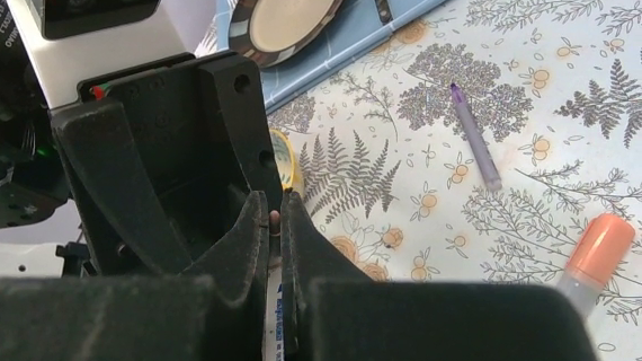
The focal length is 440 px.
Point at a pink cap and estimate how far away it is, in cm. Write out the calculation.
Position in the image: (608, 237)
Edge pixels: (586, 276), (619, 218)
Size in the image = √((619 − 586)² + (276 − 218)²) = 67 px
Physical size ≈ 4.0 cm
Distance = focal length × physical size ÷ size in the image = 440 × 4.0 ÷ 67 = 26.3 cm
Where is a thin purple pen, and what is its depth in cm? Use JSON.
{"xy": [486, 164], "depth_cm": 34.1}
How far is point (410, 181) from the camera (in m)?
0.390
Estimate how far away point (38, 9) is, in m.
0.136
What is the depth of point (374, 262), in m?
0.382
